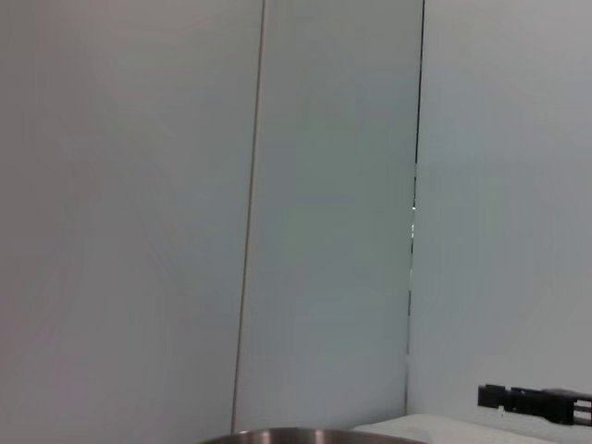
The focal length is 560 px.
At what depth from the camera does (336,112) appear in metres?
0.801

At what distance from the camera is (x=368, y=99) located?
0.862 meters

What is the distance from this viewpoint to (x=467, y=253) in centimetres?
89.4

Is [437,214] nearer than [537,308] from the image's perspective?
No

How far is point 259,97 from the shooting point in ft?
2.242

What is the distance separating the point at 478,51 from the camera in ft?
3.028

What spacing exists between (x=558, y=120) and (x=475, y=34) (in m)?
0.209

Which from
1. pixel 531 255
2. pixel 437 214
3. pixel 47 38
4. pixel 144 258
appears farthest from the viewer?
pixel 437 214

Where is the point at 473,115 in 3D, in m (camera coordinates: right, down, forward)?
(0.296, -0.176, 0.915)

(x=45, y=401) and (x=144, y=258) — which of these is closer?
(x=45, y=401)

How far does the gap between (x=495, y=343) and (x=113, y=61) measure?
0.661 meters

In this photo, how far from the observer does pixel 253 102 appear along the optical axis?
677 millimetres

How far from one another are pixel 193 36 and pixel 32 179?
0.236 m

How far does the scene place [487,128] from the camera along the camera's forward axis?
89.7cm

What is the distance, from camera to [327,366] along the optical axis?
0.782 meters

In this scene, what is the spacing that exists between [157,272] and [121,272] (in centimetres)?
4.1

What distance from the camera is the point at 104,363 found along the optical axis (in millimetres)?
535

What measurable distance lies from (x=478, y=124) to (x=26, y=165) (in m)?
0.686

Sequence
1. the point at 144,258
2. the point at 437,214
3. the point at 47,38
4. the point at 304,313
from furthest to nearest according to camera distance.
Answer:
the point at 437,214 > the point at 304,313 > the point at 144,258 > the point at 47,38

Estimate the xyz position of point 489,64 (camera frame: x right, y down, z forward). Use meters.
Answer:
(0.319, -0.256, 0.908)

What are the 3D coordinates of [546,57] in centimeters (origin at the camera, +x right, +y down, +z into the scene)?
(38.2, -24.9, 84.9)

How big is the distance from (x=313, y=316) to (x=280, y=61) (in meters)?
0.336
